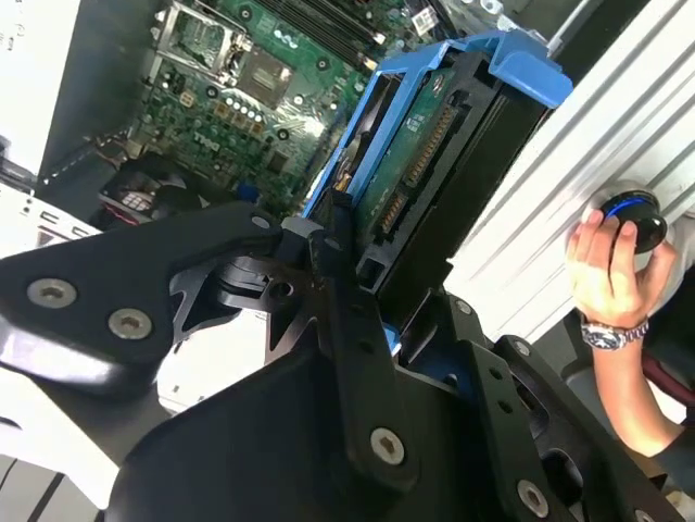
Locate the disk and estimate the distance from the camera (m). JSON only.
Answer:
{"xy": [418, 163], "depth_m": 0.116}

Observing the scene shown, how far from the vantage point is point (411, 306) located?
12.8 centimetres

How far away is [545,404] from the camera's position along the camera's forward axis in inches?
4.08

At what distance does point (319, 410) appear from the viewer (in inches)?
2.85

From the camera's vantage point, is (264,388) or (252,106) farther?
(252,106)

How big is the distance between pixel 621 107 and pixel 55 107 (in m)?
0.47

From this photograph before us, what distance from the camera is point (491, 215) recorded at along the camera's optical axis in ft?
1.57

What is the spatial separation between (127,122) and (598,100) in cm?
45.0

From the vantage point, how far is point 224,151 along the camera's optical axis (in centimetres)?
42.5

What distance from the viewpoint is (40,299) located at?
64 mm

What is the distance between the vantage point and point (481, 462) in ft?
0.24

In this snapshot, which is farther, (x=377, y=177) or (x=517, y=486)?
(x=377, y=177)

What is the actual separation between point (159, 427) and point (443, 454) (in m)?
0.05

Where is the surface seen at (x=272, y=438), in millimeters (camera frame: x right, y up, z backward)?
(-11, -27, -65)

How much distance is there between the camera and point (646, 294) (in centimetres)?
46.3

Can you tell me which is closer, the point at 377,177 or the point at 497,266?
the point at 377,177

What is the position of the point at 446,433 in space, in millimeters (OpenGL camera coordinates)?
(19, -32, -80)

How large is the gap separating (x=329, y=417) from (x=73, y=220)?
0.979 feet
